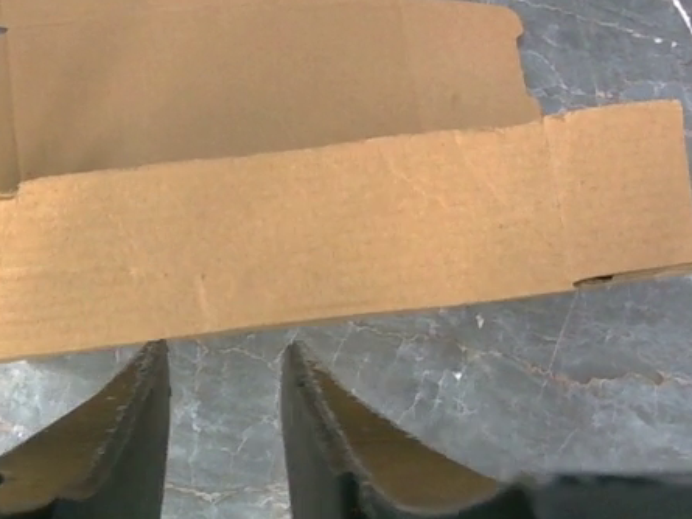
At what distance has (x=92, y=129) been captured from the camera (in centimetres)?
26.9

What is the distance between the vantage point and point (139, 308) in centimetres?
17.2

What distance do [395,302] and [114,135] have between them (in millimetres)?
152

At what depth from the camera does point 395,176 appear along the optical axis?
191mm

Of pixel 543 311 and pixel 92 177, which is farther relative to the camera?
pixel 543 311

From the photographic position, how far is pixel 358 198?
0.616ft

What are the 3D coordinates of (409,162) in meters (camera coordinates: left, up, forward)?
(-0.017, 0.027, 0.192)

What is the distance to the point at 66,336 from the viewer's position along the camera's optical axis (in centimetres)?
16.7

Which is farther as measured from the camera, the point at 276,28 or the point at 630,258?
the point at 276,28

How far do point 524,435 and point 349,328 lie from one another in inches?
3.19

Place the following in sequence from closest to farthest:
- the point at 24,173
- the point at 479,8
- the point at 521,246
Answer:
the point at 521,246
the point at 24,173
the point at 479,8

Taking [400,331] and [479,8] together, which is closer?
[400,331]

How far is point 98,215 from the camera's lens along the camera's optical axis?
174 millimetres

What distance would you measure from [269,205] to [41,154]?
13.5 centimetres

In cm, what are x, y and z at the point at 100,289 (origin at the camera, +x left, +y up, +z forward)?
(6.5, -0.8, 17.1)

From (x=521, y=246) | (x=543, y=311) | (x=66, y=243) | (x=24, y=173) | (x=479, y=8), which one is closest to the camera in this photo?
(x=66, y=243)

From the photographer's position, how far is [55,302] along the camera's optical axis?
168mm

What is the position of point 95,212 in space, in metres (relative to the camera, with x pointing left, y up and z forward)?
(0.068, 0.013, 0.174)

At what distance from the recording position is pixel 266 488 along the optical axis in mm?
256

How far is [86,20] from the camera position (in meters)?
0.277

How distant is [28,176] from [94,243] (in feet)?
0.367

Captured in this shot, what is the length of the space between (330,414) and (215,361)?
6.67 inches

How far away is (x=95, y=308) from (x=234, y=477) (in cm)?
11.3
